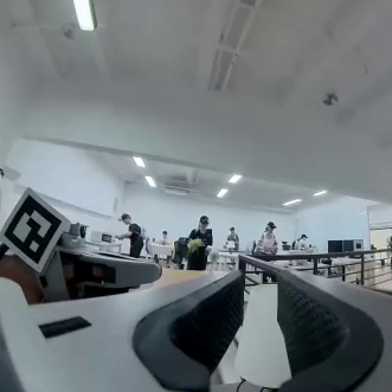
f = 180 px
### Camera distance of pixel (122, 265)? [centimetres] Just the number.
22.7

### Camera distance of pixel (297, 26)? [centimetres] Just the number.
145.1

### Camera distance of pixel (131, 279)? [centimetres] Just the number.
23.0

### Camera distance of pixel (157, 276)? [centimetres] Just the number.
26.2

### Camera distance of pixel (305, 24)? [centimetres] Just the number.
137.5

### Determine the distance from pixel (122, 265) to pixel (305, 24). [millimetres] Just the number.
2846

